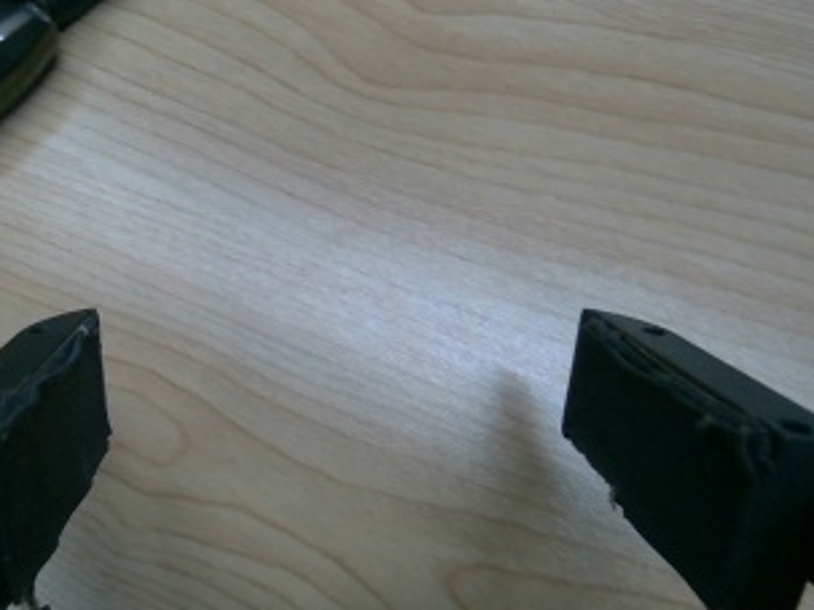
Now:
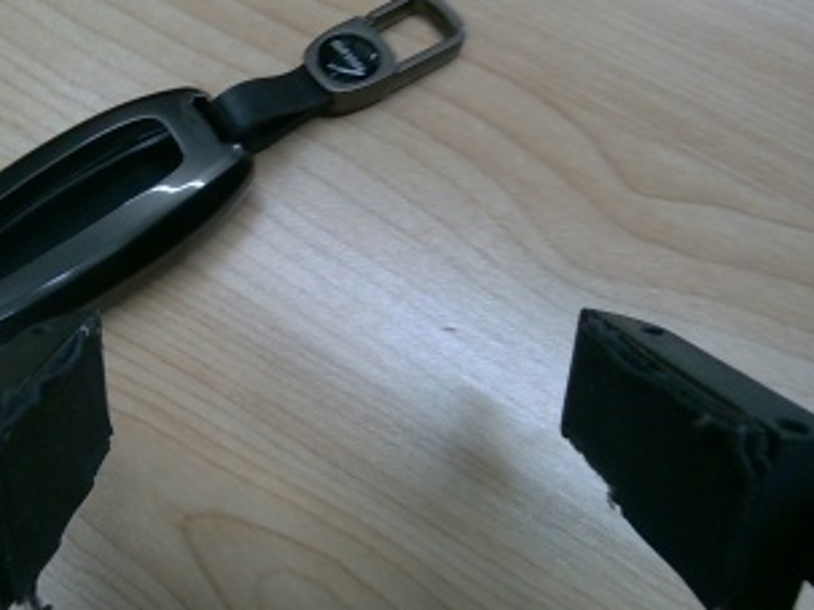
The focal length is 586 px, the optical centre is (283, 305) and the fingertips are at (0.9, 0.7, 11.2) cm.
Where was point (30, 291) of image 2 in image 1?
out of view
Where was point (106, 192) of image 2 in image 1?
out of view
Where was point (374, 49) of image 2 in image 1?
out of view
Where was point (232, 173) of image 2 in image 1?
[30, 31]
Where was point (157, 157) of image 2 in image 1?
out of view
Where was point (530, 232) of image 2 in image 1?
[328, 58]
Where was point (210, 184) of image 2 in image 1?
[7, 38]
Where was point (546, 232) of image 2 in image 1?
[343, 57]
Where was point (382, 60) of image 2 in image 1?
out of view
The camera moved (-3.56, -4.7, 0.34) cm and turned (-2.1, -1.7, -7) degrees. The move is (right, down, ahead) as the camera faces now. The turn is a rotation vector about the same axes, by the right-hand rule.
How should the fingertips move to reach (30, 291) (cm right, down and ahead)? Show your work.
Match in image 1: out of view, so can't triangulate
Estimated depth ≈ 12.7 cm
Right of the camera = (x - centre x) · depth / focal length = (30 - 283) · 12.7 / 586 = -5.5 cm
Down from the camera = (y - centre y) · depth / focal length = (291 - 305) · 12.7 / 586 = -0.3 cm
Offset = (right, down, depth) - fingertips = (-5.5, -0.3, 12.7) - (0.9, 0.7, 11.2) = (-6.4, -1.0, 1.5) cm
Would closing now pinch that exact spot? no
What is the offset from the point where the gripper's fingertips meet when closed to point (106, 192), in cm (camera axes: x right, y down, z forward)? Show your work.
Match in image 1: out of view, so can't triangulate
Estimated depth ≈ 13.0 cm
Right of the camera = (x - centre x) · depth / focal length = (106 - 283) · 13.0 / 586 = -3.9 cm
Down from the camera = (y - centre y) · depth / focal length = (192 - 305) · 13.0 / 586 = -2.5 cm
Offset = (right, down, depth) - fingertips = (-3.9, -2.5, 13.0) - (0.9, 0.7, 11.2) = (-4.8, -3.2, 1.8) cm
Would closing now pinch that exact spot? no
